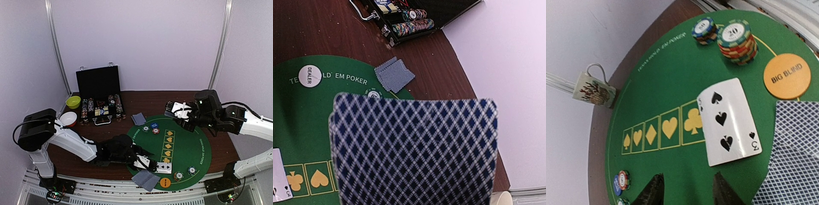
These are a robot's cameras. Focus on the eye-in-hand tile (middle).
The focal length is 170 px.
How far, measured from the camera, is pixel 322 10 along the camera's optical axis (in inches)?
13.40

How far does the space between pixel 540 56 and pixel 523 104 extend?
173 mm

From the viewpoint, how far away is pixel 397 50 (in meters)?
0.439

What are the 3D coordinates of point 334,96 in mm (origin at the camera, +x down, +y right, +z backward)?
(-12, -147, -303)

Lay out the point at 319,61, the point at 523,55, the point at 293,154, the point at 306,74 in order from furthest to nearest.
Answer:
the point at 523,55, the point at 319,61, the point at 306,74, the point at 293,154

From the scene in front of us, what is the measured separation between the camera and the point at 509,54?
1.531 ft

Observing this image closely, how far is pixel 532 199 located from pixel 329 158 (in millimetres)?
711

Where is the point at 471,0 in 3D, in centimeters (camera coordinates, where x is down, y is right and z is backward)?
(-34.1, 20.5, -45.9)

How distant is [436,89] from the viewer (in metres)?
0.474

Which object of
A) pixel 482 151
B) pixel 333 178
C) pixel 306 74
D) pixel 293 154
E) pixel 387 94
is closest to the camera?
pixel 482 151

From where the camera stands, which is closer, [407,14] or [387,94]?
[387,94]

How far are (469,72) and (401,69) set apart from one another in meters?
0.307

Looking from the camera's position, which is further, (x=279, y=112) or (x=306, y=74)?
(x=306, y=74)

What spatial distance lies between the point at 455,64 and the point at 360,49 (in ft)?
1.150

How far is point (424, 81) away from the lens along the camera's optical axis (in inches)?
18.05

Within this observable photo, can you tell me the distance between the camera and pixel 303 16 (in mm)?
307

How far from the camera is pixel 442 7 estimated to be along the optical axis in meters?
0.505

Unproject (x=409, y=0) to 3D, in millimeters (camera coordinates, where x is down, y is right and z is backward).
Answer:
(-363, -3, -520)

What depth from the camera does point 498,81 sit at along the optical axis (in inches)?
20.55

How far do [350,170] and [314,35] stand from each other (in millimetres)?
372

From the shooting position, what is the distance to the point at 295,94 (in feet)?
0.847

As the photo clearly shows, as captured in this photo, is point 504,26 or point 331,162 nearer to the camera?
point 331,162

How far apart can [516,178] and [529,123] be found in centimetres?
25.2
